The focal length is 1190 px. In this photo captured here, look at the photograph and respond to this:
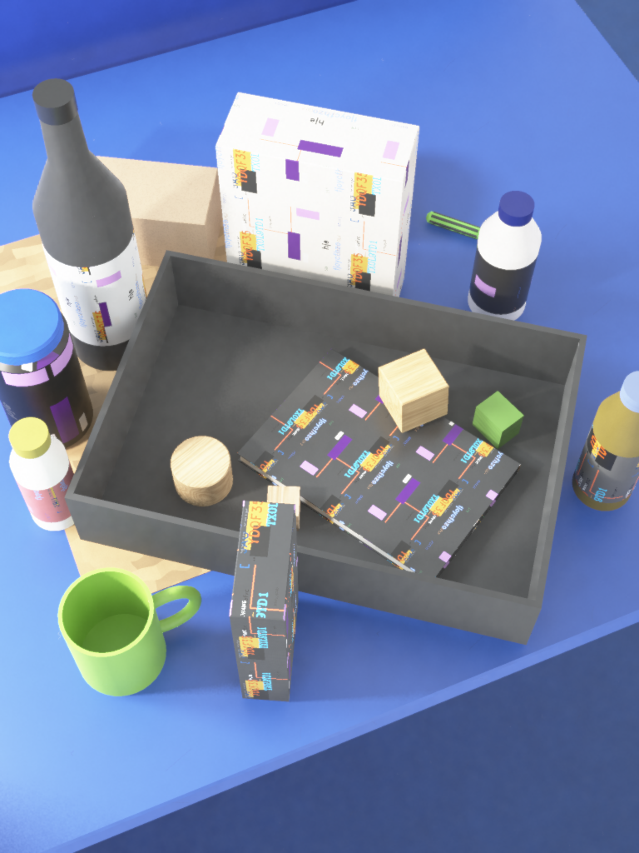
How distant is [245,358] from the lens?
1101mm

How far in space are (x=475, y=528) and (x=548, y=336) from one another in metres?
0.179

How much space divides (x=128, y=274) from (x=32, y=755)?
15.53 inches

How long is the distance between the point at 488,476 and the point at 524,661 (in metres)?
0.160

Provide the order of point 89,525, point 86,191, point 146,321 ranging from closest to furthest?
point 86,191 → point 89,525 → point 146,321

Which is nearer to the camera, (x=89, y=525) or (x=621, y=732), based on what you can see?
(x=89, y=525)

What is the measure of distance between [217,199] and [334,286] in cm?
17.5

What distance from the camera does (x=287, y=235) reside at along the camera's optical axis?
1041 mm

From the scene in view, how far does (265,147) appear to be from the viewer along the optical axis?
0.968 meters

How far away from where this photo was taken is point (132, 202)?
3.647 ft

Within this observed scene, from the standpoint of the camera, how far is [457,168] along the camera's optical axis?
1.230 m

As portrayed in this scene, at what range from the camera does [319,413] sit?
3.463 ft

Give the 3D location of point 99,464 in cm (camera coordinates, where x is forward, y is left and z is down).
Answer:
(99.7, 18.4, 3.2)

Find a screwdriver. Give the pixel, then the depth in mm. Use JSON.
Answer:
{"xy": [453, 225], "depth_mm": 1177}

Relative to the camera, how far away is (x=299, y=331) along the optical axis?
1118 mm

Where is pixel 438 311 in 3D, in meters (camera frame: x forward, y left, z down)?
(1.043, -0.104, -0.100)

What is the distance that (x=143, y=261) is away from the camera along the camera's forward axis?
1156mm

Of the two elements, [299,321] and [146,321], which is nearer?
[146,321]
